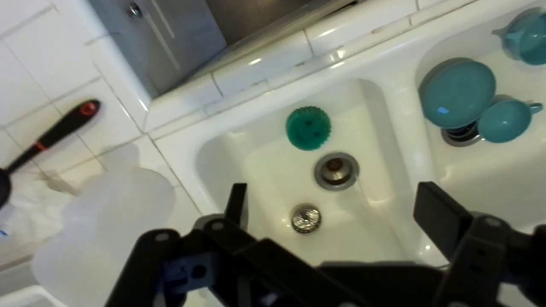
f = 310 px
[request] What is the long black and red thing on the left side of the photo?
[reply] A utensil handle
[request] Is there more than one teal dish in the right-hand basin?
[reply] Yes, more than one.
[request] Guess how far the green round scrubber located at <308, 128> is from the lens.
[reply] 70 centimetres.
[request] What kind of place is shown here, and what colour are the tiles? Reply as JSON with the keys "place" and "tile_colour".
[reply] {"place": "kitchen sink", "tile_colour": "white"}
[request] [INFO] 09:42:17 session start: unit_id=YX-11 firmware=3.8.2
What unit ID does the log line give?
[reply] The unit ID in the log line is YX-11.
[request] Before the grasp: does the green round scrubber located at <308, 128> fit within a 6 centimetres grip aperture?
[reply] No.
